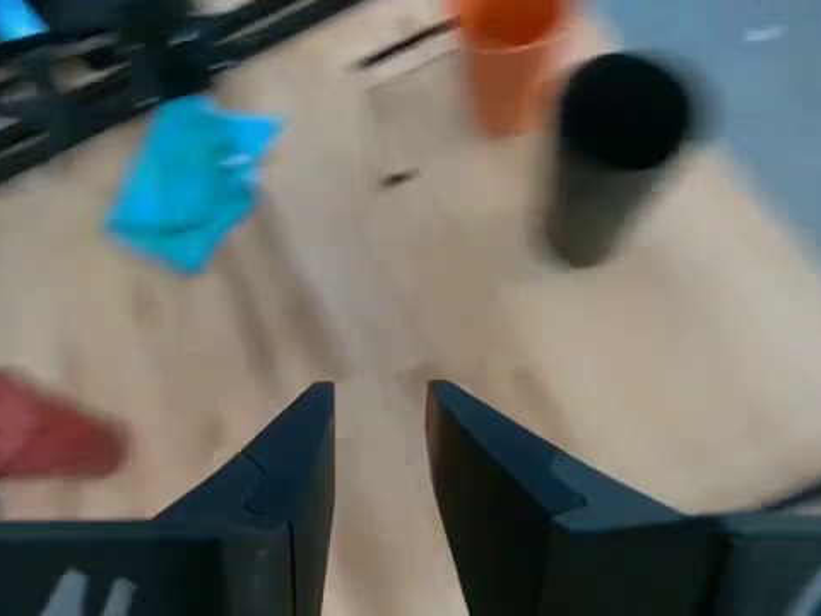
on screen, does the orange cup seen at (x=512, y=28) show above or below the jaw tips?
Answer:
above
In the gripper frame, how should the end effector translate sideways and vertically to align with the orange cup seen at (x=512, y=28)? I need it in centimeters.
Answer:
right 11.8, up 10.6
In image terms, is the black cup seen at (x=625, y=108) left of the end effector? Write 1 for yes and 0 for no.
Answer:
0
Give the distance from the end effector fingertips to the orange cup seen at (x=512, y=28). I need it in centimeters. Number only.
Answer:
38.4
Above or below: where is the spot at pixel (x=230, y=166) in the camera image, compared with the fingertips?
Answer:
above
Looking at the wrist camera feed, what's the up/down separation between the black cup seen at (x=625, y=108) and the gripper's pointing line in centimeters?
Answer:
up 5.3
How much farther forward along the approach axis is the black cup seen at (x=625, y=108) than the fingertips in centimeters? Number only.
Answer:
24.2
